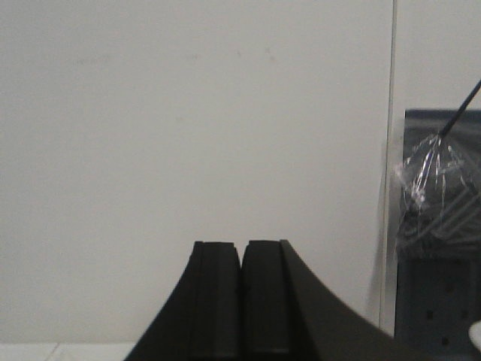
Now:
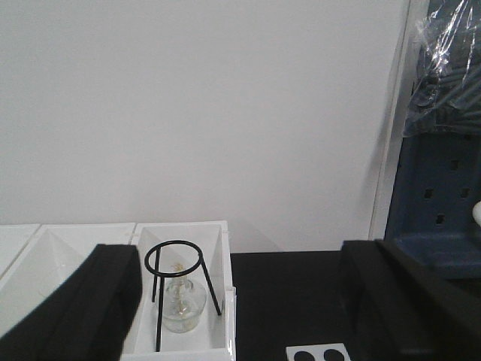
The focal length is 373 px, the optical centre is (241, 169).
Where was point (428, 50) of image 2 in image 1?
[406, 189]
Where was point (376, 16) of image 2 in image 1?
[361, 161]
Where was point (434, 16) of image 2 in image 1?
[407, 161]
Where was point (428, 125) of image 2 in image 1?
[416, 252]
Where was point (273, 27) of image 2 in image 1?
[278, 169]
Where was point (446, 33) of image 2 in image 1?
[419, 176]
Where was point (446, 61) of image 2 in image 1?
[423, 198]
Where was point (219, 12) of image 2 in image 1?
[234, 159]
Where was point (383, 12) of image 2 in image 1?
[366, 157]
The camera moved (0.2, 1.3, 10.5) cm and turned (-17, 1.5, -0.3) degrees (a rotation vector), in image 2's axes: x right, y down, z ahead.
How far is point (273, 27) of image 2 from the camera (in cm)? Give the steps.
In image 1: (278, 169)
Lens distortion: small
With the camera's turn undone = (278, 169) rotated by (17, -1.5, 0.3) degrees = (270, 55)
Shift in y = 55 − 27 = 28 px
Pixels from centre = 55 − 169 = -114 px
Depth = (focal length × move down − pixels from centre × move ahead) / shift = (373 × 1.3 − (-114) × 10.5) / 28 = (484.9 − (-1197)) / 28 = 1681.9 / 28 = 60.1 cm
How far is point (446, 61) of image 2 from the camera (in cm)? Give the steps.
In image 1: (423, 198)
Lens distortion: small
With the camera's turn undone = (423, 198) rotated by (17, -1.5, 0.3) degrees = (415, 87)
Shift in x = 415 − 446 = -31 px
Pixels from centre = 415 − 241 = 174 px
Depth = (focal length × move right − pixels from centre × move ahead) / shift = (373 × 0.2 − 174 × 10.5) / (-31) = (74.6 − 1827) / (-31) = -1752.4 / (-31) = 56.5 cm
